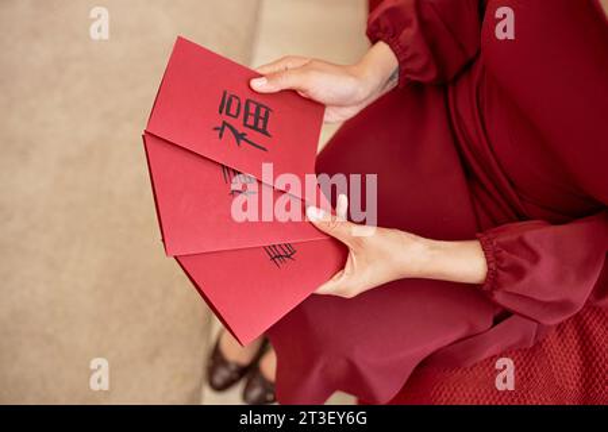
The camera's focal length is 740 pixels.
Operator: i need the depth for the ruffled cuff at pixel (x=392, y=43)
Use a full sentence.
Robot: The ruffled cuff at pixel (x=392, y=43) is at a depth of 68.6 cm.
